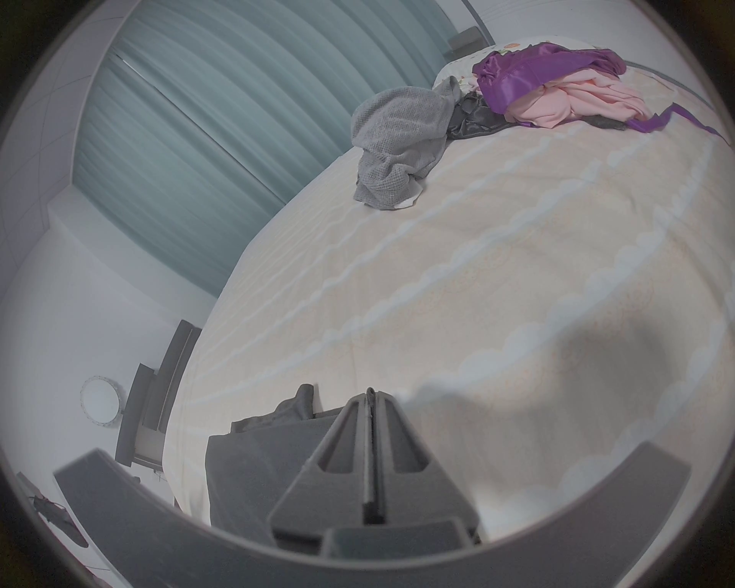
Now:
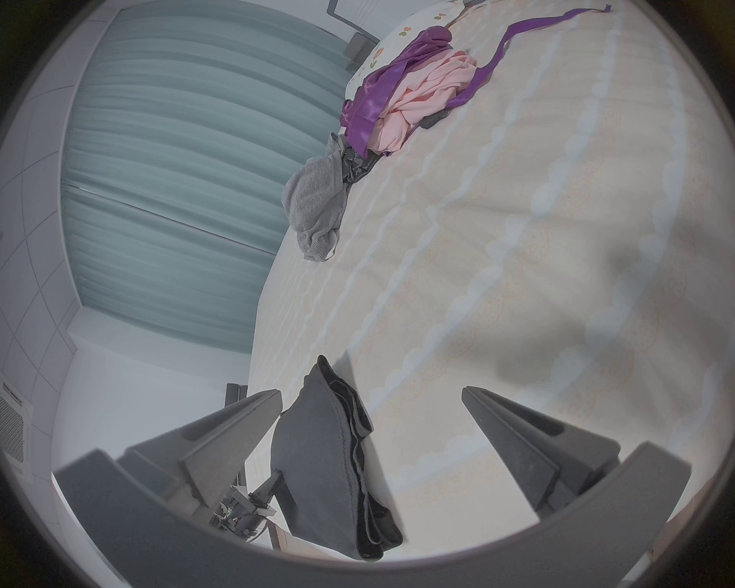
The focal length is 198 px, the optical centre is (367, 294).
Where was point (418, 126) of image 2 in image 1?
[582, 120]
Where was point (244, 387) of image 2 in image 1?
[196, 330]
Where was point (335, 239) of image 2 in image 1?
[418, 188]
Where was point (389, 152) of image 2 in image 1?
[535, 125]
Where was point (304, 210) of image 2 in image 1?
[390, 130]
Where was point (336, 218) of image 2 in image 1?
[424, 165]
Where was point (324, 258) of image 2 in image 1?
[392, 206]
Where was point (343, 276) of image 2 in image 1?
[443, 237]
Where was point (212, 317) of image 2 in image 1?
[192, 245]
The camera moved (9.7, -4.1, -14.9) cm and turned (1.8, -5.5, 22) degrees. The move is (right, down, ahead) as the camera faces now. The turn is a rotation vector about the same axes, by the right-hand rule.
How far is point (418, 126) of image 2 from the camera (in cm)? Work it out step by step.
In image 1: (582, 120)
Lens distortion: too large to triangulate
Depth: about 24.8 cm
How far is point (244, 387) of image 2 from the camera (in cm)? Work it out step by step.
In image 1: (196, 330)
Lens distortion: too large to triangulate
Depth: about 208.2 cm
